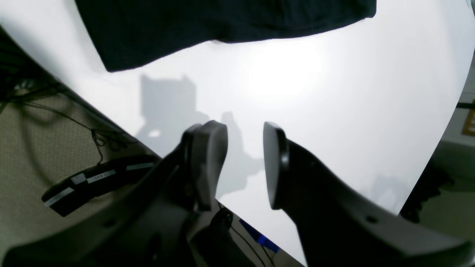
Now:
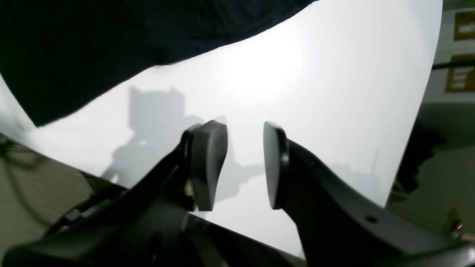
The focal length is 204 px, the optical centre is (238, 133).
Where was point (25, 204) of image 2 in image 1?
[34, 159]
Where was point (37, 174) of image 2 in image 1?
[50, 133]
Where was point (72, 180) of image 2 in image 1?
[81, 145]
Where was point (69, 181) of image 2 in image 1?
[79, 146]
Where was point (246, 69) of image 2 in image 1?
[290, 66]
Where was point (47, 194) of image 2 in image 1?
[56, 154]
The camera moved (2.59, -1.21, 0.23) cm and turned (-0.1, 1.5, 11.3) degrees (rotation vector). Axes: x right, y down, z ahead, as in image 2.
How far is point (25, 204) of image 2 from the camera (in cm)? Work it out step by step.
Same point in image 1: (34, 159)
Lens distortion: small
Corrected for the turn = (34, 159) rotated by (0.1, -1.5, -11.3) degrees = (33, 200)
Parallax in x = 33 - 25 = 8 px, too small to triangulate
Depth by eye ≈ 71.1 cm
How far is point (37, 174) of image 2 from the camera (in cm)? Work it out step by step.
Same point in image 1: (50, 133)
Lens distortion: small
Corrected for the turn = (50, 133) rotated by (0.1, -1.5, -11.3) degrees = (44, 171)
Parallax in x = 44 - 37 = 7 px, too small to triangulate
Depth by eye ≈ 72.5 cm
